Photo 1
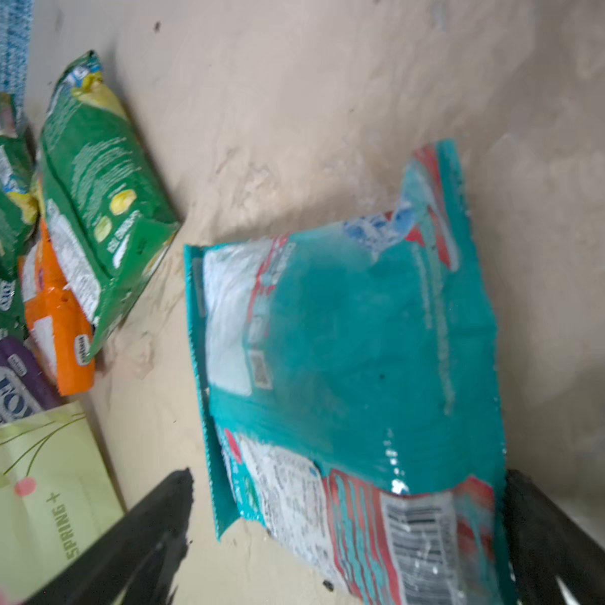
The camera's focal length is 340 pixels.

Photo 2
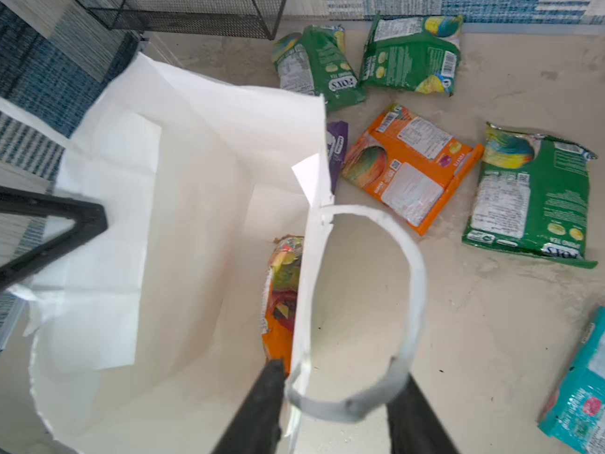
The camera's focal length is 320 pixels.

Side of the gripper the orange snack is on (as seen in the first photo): left
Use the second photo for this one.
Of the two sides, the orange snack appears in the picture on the right.
